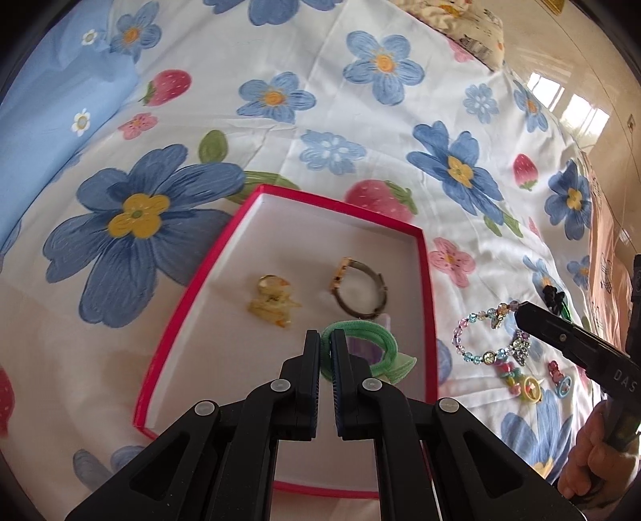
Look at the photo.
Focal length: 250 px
pixel (402, 350) distance from viewpoint = 22 cm.
pixel (289, 421) z distance from camera = 7 cm.
measured depth of pixel (184, 256) = 22 cm.
range pixel (402, 350) to pixel (330, 456) = 12 cm.
